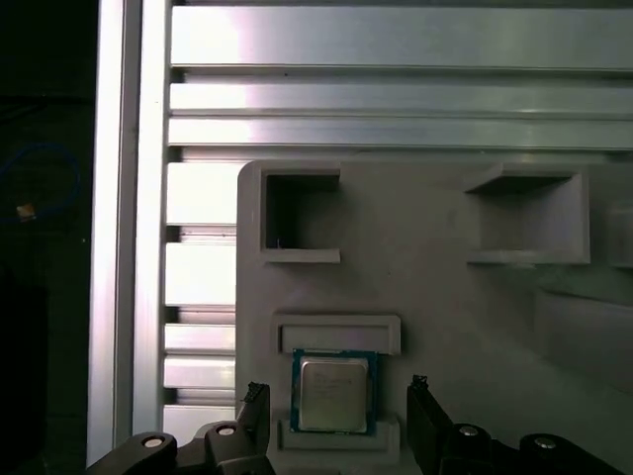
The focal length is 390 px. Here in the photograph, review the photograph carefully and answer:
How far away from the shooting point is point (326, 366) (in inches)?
6.69

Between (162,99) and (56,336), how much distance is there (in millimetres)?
1103

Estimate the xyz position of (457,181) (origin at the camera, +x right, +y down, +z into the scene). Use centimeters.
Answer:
(6.7, -2.9, 18.5)

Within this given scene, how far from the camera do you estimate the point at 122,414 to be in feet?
0.632

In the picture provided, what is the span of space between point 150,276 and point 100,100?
9.3cm

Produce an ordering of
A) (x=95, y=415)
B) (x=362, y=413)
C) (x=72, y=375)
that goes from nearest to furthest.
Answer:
(x=362, y=413) < (x=95, y=415) < (x=72, y=375)

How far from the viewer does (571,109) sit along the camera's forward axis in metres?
0.193

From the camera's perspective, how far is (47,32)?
1072mm

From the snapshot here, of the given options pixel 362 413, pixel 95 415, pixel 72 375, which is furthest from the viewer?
pixel 72 375

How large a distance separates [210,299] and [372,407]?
9.2 cm

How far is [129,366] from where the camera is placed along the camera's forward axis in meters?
0.195

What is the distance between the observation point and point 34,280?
1.050 meters

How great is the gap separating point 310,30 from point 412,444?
0.190 metres

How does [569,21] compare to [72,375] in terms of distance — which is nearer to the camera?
[569,21]

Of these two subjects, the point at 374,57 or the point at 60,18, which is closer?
the point at 374,57

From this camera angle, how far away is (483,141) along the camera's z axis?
0.633 ft

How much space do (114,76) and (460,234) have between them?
188mm

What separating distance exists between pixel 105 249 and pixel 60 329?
3.475 ft

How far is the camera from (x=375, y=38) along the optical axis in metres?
0.194

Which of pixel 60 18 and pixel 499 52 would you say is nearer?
pixel 499 52

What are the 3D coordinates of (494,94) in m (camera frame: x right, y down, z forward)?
(0.088, -0.074, 0.194)

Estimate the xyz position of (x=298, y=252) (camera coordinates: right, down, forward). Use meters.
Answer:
(-0.007, 0.004, 0.147)

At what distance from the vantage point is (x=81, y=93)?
1.065 m
